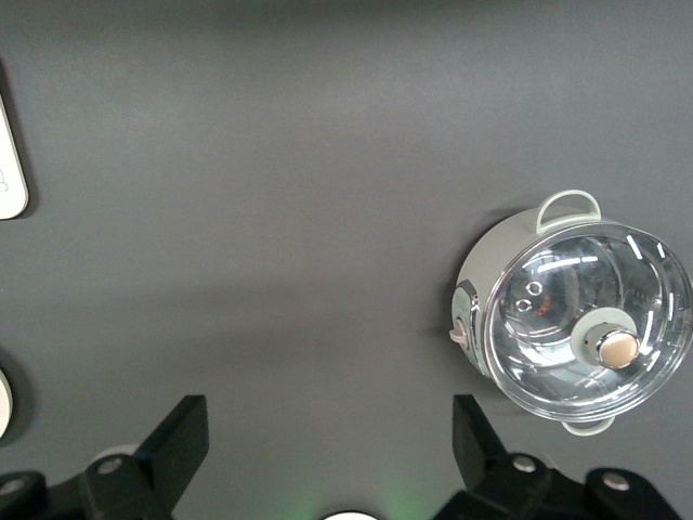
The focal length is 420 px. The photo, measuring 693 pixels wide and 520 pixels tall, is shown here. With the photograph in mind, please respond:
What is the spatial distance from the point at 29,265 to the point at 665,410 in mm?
977

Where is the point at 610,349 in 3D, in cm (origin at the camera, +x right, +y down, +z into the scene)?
(26.5, 8.9, 42.2)

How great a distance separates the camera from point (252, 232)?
1.895 feet

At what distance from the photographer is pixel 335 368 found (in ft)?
2.06

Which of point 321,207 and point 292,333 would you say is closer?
point 321,207

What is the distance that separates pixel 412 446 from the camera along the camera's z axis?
663 millimetres

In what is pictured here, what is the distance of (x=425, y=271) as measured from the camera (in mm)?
594

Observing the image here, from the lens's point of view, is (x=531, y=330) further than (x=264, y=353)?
No

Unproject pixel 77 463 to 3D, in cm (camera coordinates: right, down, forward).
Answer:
(-43.5, 32.3, 66.4)

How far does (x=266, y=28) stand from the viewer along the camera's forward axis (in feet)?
1.69

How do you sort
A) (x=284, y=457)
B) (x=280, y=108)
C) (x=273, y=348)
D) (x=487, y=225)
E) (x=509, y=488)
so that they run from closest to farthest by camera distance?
(x=509, y=488)
(x=280, y=108)
(x=487, y=225)
(x=273, y=348)
(x=284, y=457)

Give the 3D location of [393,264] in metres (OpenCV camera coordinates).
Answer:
(0.062, 0.005, 0.591)

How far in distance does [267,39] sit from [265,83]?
0.05 m

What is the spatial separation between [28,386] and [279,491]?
1.381 feet

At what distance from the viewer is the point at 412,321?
0.61 meters

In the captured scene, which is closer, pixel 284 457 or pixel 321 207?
pixel 321 207

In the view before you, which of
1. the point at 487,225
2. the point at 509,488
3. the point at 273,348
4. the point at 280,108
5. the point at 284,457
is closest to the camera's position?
the point at 509,488

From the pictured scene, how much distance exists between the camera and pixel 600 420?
0.53 metres

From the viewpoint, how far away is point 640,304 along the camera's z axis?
1.703 feet

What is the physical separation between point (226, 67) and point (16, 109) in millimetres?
279

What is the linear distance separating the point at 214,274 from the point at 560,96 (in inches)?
20.51

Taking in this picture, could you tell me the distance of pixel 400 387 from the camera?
63.8 centimetres

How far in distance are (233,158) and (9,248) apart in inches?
13.53
